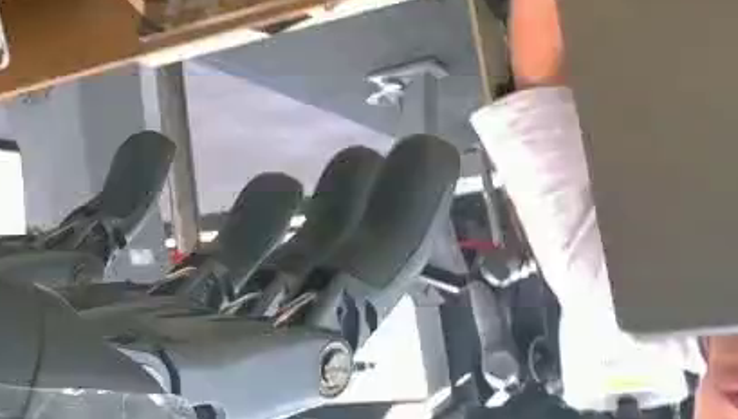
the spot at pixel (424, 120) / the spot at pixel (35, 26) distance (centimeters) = 342
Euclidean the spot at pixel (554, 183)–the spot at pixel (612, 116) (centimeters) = 75
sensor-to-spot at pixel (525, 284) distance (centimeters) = 218
